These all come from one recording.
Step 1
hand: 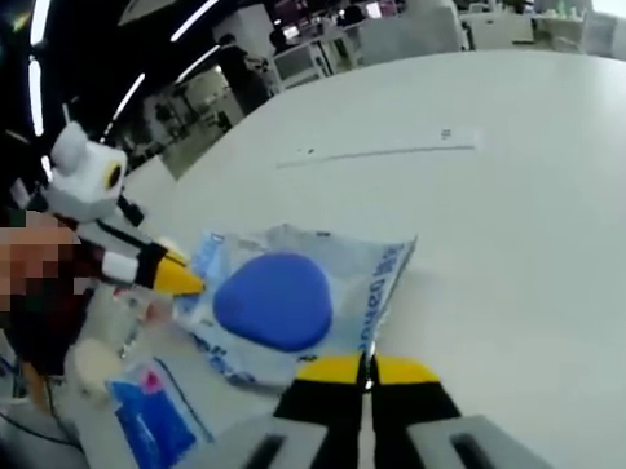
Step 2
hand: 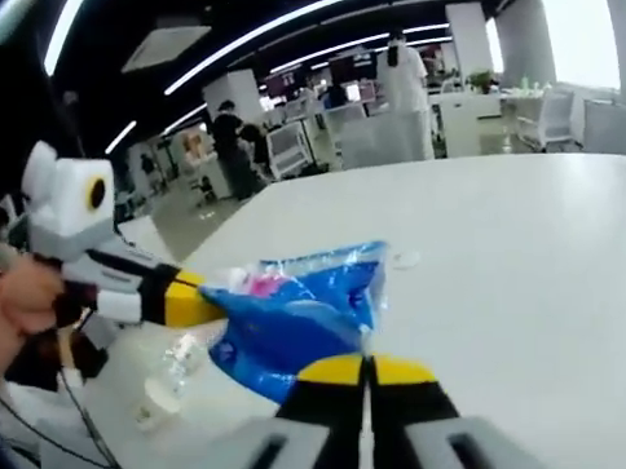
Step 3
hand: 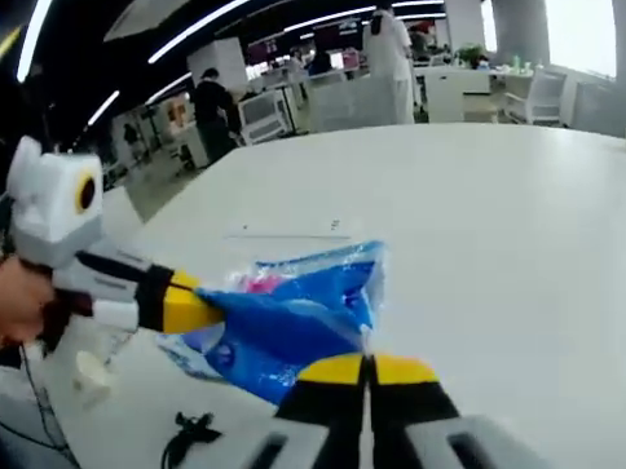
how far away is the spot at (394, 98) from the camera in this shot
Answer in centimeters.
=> Approx. 105.6 cm
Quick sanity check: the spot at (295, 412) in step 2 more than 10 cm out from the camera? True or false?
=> False
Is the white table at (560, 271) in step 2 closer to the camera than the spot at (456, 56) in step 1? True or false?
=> True
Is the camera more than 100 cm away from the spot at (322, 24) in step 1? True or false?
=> True
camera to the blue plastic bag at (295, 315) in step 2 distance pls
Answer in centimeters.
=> Approx. 14.4 cm
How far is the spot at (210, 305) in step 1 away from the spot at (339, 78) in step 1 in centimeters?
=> Approx. 80.4 cm
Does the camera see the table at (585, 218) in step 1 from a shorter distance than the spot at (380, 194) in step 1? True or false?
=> True
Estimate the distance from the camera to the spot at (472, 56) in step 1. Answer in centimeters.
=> Approx. 51.3 cm
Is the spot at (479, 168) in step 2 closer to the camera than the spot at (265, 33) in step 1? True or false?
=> True
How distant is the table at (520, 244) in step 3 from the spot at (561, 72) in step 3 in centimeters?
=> Approx. 256.1 cm
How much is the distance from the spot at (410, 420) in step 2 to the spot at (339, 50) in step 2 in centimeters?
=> Approx. 602.7 cm
